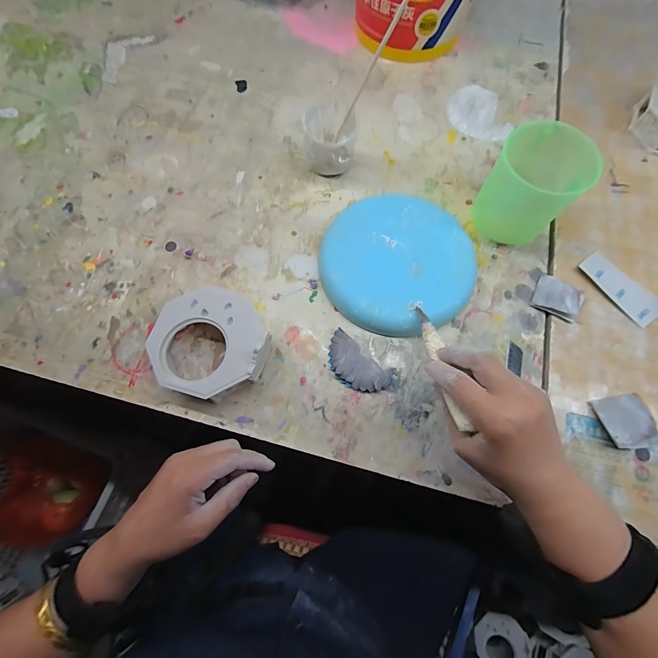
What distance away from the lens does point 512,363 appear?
0.359 metres

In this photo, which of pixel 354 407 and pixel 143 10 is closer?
pixel 354 407

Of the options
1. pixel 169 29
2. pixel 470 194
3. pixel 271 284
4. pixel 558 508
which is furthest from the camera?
pixel 169 29

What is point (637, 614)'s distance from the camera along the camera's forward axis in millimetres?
206

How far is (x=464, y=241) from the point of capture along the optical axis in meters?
0.386

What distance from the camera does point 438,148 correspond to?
461 millimetres

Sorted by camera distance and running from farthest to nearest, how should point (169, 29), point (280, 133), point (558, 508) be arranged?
point (169, 29) > point (280, 133) > point (558, 508)

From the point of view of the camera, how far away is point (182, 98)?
0.494 metres

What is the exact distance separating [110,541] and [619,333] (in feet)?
1.782

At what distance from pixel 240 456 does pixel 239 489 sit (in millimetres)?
28

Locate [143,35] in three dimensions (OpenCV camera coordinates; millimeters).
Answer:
(-319, -505, 551)

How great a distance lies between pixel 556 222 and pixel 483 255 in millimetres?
106

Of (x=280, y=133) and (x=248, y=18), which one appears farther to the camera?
(x=248, y=18)

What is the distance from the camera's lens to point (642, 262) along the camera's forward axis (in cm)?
39.9

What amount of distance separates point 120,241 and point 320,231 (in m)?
0.257

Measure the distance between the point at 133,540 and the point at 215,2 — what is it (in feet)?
2.703

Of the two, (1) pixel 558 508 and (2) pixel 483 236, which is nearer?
(1) pixel 558 508

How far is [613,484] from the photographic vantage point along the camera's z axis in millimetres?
321

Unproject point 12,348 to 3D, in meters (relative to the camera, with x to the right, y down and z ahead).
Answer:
(-0.358, 0.022, 0.363)

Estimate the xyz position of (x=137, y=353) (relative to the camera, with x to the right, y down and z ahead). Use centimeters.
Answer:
(-21.7, 2.8, 36.2)

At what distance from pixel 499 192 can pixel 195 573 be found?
58.5 centimetres

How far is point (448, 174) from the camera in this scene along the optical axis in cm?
44.6

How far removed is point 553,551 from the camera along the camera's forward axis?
229 mm
